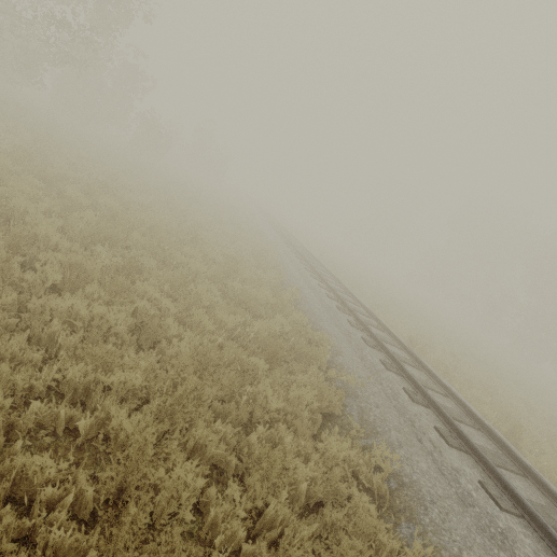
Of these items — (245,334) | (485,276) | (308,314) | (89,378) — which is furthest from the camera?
(485,276)

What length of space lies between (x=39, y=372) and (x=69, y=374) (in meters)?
0.37

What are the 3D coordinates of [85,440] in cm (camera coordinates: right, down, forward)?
(-196, 164, 344)

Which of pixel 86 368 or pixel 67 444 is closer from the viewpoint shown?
pixel 67 444

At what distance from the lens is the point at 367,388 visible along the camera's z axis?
23.8 ft

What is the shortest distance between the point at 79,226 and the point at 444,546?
834 cm

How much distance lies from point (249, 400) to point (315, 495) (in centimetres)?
165

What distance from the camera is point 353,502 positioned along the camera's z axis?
4100 mm

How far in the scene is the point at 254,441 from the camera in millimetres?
4372

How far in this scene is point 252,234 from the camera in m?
18.9

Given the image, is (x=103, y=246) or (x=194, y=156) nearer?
(x=103, y=246)

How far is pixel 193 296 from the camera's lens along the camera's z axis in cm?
725

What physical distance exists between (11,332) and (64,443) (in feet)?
5.94

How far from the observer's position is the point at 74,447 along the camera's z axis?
3.31 metres

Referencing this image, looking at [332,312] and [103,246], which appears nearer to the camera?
[103,246]

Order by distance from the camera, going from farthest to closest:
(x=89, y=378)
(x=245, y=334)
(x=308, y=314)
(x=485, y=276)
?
1. (x=485, y=276)
2. (x=308, y=314)
3. (x=245, y=334)
4. (x=89, y=378)

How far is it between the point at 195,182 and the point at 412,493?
101 ft

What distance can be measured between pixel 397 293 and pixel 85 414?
114 ft

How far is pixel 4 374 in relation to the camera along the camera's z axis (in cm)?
319

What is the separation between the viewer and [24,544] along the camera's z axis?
2.45 metres

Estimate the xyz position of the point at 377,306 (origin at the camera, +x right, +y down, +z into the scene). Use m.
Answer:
(5.45, 1.55, 19.26)

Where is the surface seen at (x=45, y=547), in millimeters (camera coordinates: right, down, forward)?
(-1656, 1913, 2396)
